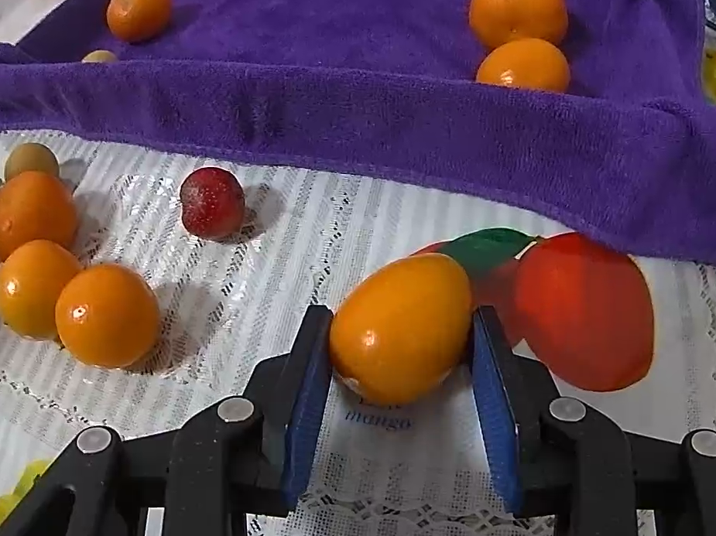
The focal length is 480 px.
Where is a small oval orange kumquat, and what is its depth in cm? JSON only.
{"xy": [400, 328], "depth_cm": 10.2}
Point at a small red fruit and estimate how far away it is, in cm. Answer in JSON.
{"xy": [212, 201], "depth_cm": 14.2}
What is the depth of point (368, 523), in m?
0.096
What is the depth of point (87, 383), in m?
0.119
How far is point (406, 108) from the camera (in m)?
0.146
